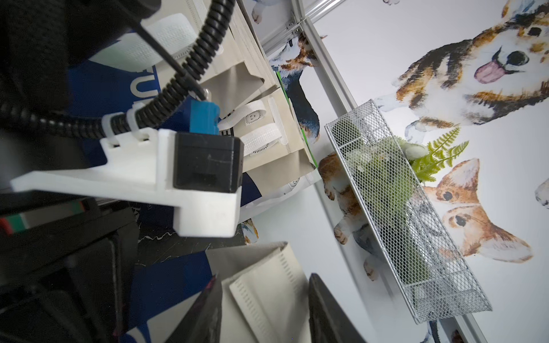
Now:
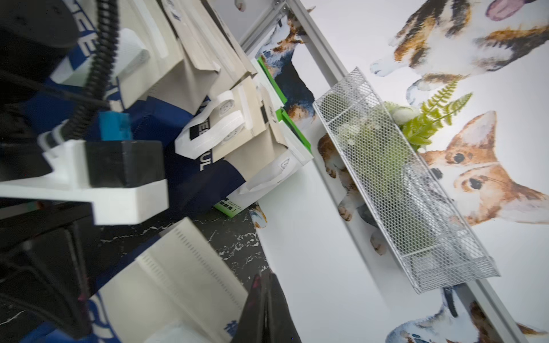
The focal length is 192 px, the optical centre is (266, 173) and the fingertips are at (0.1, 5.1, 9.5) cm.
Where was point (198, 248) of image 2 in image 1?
[296, 276]
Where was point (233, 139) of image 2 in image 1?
[264, 152]
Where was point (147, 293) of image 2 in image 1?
[232, 332]
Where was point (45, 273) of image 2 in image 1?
[83, 298]
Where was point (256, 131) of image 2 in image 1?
[293, 147]
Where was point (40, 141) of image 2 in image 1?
[105, 124]
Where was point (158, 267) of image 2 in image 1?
[251, 299]
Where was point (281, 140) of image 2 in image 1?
[311, 159]
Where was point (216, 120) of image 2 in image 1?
[246, 129]
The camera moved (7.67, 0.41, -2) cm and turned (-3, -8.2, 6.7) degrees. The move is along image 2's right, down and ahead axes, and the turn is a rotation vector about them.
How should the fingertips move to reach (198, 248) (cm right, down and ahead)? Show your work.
Same point in image 1: (296, 276)
Lens distortion: small
Corrected for the turn = (296, 276) rotated by (3, 8.2, -6.7) degrees = (335, 261)
Shift in x = 335 - 198 = 137 px
Pixels from centre = 335 - 266 = 69 px
Depth = (focal length × move right - pixels from centre × move ahead) / shift = (192 × 7.67 - 69 × (-2)) / 137 = (1472.64 - (-138)) / 137 = 1610.64 / 137 = 11.8 cm
Right of the camera ≈ -4.2 cm
Down from the camera ≈ 4.3 cm
Offset = (right, down, depth) - fingertips = (-4.2, 4.3, 11.8) - (0.1, 5.1, 9.5) = (-4.3, -0.8, 2.3) cm
Between the fingers? no
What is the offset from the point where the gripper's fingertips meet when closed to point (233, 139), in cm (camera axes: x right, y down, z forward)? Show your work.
Same point in image 1: (264, 152)
Lens distortion: small
Corrected for the turn = (264, 152) rotated by (3, 8.2, -6.7) degrees = (289, 140)
Shift in x = 289 - 233 = 56 px
Pixels from centre = 289 - 266 = 23 px
Depth = (focal length × move right - pixels from centre × move ahead) / shift = (192 × 7.67 - 23 × (-2)) / 56 = (1472.64 - (-46)) / 56 = 1518.64 / 56 = 27.1 cm
Right of the camera ≈ -4.7 cm
Down from the camera ≈ -4.6 cm
Offset = (right, down, depth) - fingertips = (-4.7, -4.6, 27.1) - (0.1, 5.1, 9.5) = (-4.8, -9.7, 17.6) cm
Between the fingers? no
